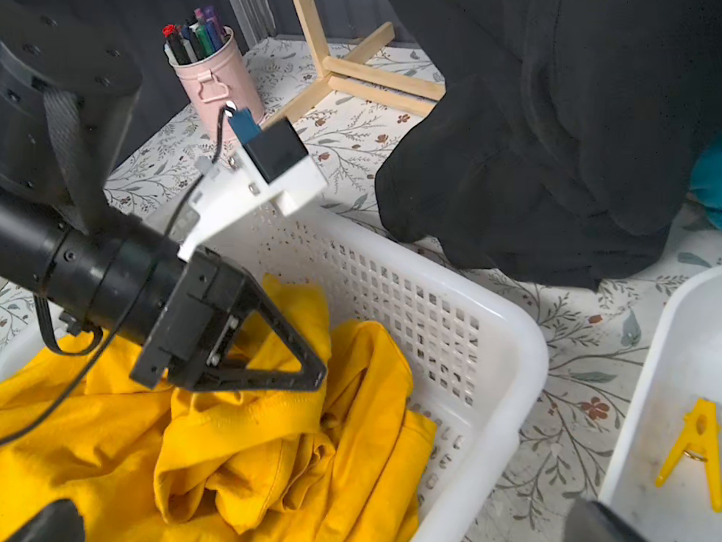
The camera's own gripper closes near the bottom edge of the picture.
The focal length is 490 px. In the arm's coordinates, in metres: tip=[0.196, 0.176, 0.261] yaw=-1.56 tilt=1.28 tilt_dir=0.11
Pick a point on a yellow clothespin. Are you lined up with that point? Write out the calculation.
Yellow clothespin: at (697, 444)
Going straight down, the gripper lands: below the image
Offset right in the image ≈ 0.152 m
Offset up in the image ≈ 0.101 m
Image right, in the arm's axes = (cos(yaw), sin(yaw)) = (cos(-1.56), sin(-1.56)) = (0.011, -1.000)
Image up, in the arm's axes = (-sin(yaw), cos(yaw)) = (1.000, 0.011)
Move = offset right · image right + offset up · image up = 0.152 · (0.011, -1.000) + 0.101 · (1.000, 0.011) = (0.103, -0.151) m
Target = tip + move = (0.196, 0.176) + (0.103, -0.151) = (0.299, 0.025) m
Length of the move = √(0.103² + (-0.151)²) = 0.183 m
Lined up (within 0.02 m)? 0.183 ≥ 0.02, so no
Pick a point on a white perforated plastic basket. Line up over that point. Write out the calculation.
White perforated plastic basket: at (471, 343)
Going straight down, the gripper lands: below the image
Offset right in the image ≈ 0.039 m
Offset up in the image ≈ 0.157 m
Image right, in the arm's axes = (cos(yaw), sin(yaw)) = (cos(-1.56), sin(-1.56)) = (0.011, -1.000)
Image up, in the arm's axes = (-sin(yaw), cos(yaw)) = (1.000, 0.011)
Move = offset right · image right + offset up · image up = 0.039 · (0.011, -1.000) + 0.157 · (1.000, 0.011) = (0.157, -0.037) m
Target = tip + move = (0.196, 0.176) + (0.157, -0.037) = (0.353, 0.139) m
Length of the move = √(0.157² + (-0.037)²) = 0.161 m
Lined up before moving (within 0.02 m)? 0.161 ≥ 0.02, so no
